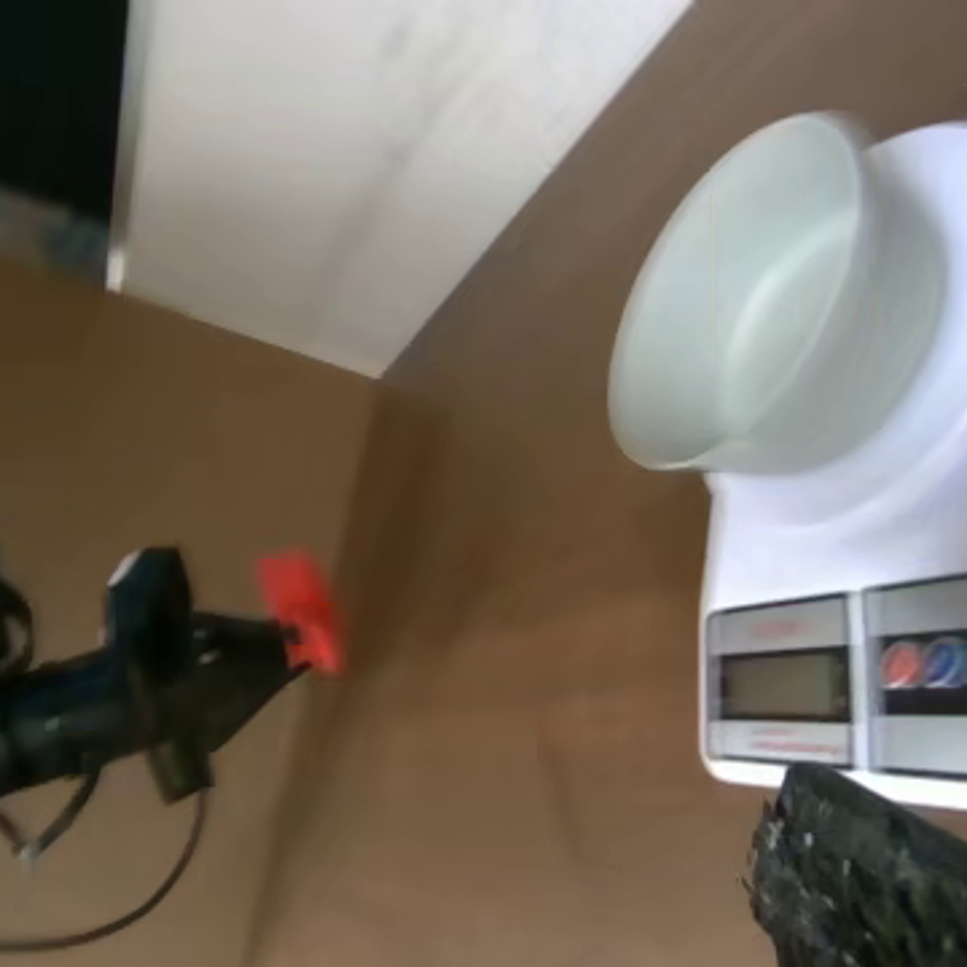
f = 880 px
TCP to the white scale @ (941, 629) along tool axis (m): 0.135
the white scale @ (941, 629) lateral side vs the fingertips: right
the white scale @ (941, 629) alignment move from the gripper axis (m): 0.165 to the right, 0.069 down
